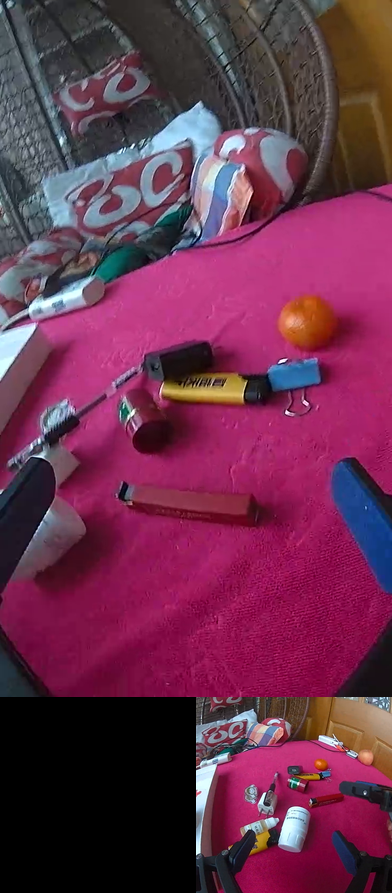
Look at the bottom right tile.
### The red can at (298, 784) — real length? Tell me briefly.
I'd say 4.3 centimeters.

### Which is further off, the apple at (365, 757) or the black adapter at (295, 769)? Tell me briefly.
The apple sits farther back.

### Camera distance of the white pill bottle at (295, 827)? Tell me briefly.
Roughly 12.7 centimeters from the viewpoint.

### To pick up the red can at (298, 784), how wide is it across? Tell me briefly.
Best guess: 2.7 centimeters.

